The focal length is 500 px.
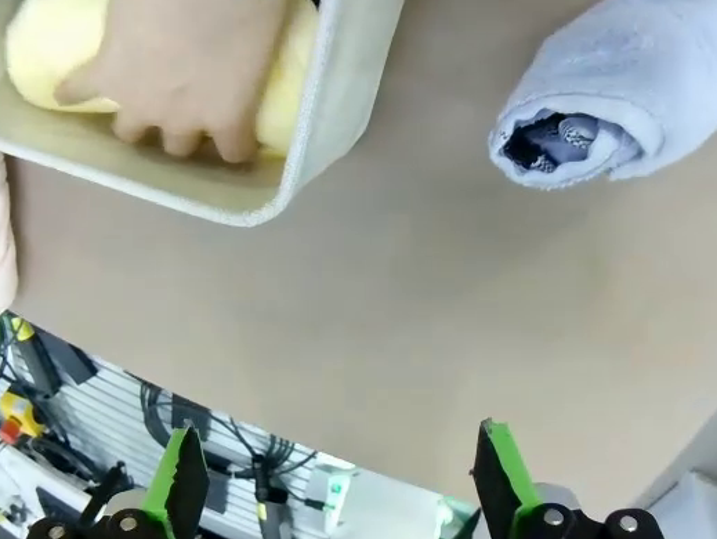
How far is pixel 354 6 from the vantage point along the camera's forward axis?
0.18 meters

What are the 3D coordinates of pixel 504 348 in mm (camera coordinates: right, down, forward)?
(112, 60, 369)

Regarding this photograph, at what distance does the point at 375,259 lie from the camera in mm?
358

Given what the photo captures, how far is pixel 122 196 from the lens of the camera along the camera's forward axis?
38.1 centimetres

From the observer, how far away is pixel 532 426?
397 mm

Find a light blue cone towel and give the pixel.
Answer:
[620, 83]

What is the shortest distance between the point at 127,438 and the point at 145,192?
72.2 cm

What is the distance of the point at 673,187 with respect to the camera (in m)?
0.28

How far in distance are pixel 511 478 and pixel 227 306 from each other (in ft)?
1.10

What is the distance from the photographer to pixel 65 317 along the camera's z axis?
0.46 m

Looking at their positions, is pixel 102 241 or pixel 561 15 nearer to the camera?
pixel 561 15

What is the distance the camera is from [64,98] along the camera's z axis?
24.0 centimetres

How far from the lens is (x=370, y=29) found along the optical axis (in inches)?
8.54

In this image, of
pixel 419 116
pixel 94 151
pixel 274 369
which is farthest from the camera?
pixel 274 369

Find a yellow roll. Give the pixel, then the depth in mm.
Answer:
[55, 28], 215 mm

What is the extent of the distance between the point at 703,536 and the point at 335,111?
1.85 metres

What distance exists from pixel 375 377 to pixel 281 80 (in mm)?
261

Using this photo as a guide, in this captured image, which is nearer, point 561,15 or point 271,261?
point 561,15

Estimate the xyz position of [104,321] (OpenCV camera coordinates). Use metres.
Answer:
(-0.251, 0.050, 0.452)
